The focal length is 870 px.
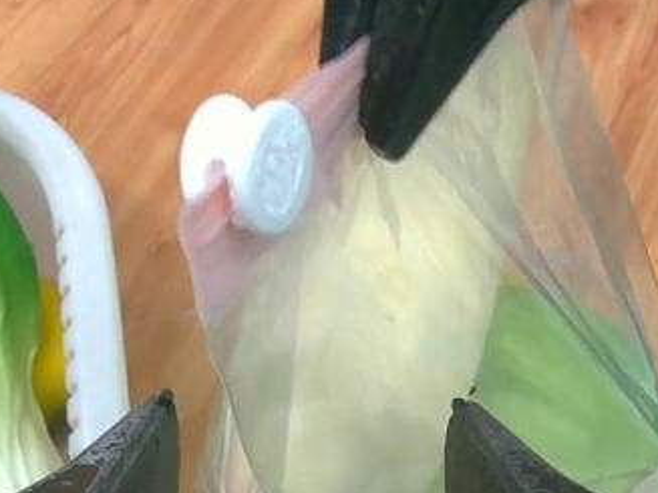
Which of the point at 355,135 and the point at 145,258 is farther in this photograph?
the point at 145,258

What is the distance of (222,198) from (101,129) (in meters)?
0.43

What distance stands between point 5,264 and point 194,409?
13.5 cm

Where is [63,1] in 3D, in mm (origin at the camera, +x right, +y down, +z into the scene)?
(-168, -154, 561)

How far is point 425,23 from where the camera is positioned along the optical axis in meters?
0.12

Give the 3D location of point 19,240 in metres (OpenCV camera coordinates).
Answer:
(-0.116, -0.002, 0.326)

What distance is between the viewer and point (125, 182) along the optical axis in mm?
488

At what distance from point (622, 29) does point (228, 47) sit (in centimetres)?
23.4

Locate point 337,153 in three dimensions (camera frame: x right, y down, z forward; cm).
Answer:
(0.1, -1.3, 13.0)

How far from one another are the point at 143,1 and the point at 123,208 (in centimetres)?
15.3

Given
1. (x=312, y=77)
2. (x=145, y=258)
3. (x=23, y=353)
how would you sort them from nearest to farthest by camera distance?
(x=312, y=77) → (x=23, y=353) → (x=145, y=258)

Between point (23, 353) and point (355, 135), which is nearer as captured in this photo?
point (355, 135)

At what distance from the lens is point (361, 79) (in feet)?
0.42

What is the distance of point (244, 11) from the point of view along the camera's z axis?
548mm

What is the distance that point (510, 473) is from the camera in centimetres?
10.6

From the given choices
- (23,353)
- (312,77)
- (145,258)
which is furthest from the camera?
(145,258)

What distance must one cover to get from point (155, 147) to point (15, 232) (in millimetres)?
183

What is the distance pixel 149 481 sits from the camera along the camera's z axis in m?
0.11

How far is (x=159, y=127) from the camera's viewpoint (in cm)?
50.5

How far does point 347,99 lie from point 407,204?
4.3 cm

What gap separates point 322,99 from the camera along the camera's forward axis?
0.385 ft

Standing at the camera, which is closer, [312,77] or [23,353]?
[312,77]

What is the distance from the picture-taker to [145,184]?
48.6 centimetres
